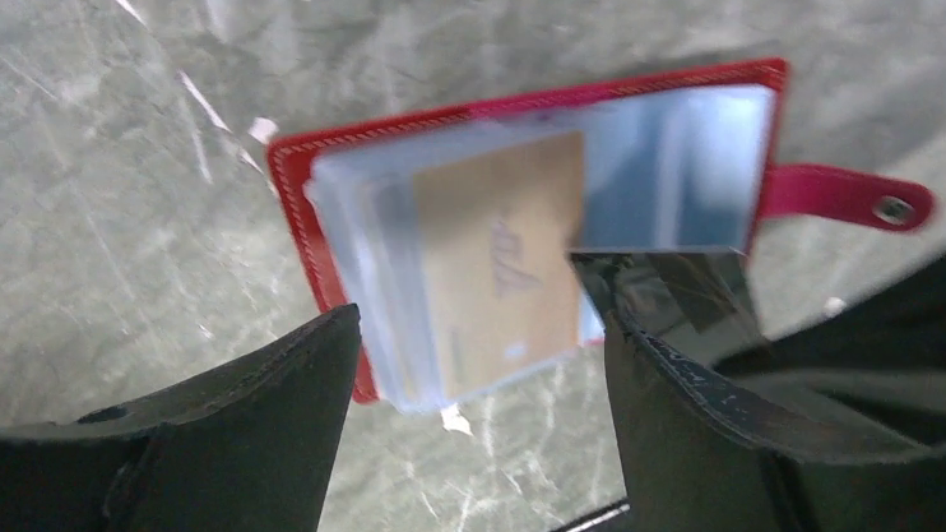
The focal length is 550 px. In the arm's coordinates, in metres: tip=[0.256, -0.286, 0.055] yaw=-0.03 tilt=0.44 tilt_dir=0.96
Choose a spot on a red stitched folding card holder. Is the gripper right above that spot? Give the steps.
Red stitched folding card holder: at (443, 200)
Spot straight below the gripper: (465, 276)
Gap right in the picture: about -0.006 m
Gap up in the picture: about 0.026 m
Picture right, in the arm's axes = (cos(yaw), sin(yaw)) = (cos(-0.03), sin(-0.03)) = (1.000, -0.030)
Picture up, in the arm's axes = (-sin(yaw), cos(yaw)) = (0.030, 1.000)
Move = gap right * picture right + gap up * picture up = -0.006 * (1.000, -0.030) + 0.026 * (0.030, 1.000) = (-0.005, 0.026) m
Target = tip + move = (0.256, -0.286) + (-0.005, 0.026) = (0.251, -0.260) m
Length of the move = sqrt((-0.005)^2 + 0.026^2) = 0.026 m
Lined up (within 0.02 m)? 0.026 >= 0.02, so no
